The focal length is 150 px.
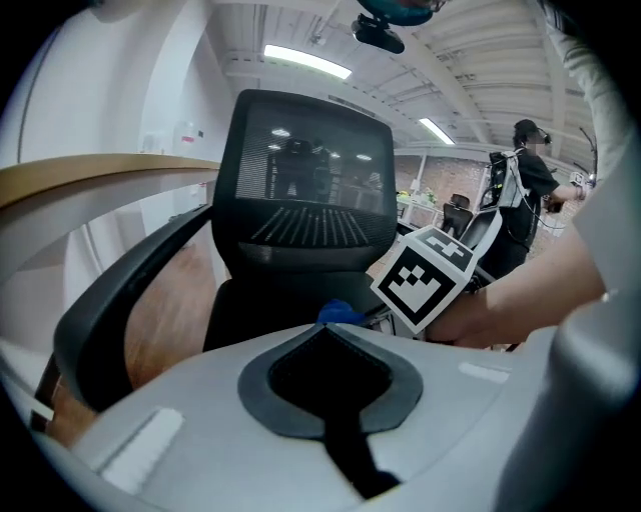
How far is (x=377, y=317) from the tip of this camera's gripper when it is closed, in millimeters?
84

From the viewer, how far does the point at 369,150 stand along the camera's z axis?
0.393 meters

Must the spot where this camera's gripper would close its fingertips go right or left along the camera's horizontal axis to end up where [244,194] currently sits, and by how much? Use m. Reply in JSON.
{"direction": "left", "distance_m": 0.174}

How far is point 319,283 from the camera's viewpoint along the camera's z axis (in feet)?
1.457

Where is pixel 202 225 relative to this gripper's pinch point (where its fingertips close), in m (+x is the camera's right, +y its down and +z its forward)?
(-0.232, -0.102, 0.130)

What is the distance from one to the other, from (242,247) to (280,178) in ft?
0.608

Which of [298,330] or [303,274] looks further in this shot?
[303,274]

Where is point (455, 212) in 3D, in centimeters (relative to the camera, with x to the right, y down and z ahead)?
(216.2, -63.0, 193.3)

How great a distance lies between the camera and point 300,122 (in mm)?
328

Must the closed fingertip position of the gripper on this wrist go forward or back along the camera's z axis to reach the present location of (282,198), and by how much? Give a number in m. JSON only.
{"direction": "forward", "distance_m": 0.227}

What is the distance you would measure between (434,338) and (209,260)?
4.917 ft

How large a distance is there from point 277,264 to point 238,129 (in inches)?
14.17

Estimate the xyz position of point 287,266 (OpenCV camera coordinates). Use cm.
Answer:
(-9.6, 4.4, 42.5)

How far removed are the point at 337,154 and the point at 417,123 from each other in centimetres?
491.5

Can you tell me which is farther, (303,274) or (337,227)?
(303,274)

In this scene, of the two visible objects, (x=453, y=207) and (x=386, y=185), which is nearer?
(x=386, y=185)

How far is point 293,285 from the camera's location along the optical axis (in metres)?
0.419

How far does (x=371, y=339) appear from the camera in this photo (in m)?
0.081

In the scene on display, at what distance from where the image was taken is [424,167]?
12.830 ft

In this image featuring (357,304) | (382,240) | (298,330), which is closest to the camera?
(298,330)

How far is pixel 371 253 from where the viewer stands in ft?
1.523

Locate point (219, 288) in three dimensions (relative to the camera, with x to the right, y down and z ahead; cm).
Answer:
(-26.7, 9.8, 34.7)

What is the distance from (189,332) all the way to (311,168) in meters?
0.941

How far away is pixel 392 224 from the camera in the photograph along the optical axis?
425mm

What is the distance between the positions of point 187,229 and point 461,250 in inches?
13.27

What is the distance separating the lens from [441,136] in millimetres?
2353

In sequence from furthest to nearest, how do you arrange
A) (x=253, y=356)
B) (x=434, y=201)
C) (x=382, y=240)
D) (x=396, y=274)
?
(x=434, y=201) → (x=382, y=240) → (x=396, y=274) → (x=253, y=356)
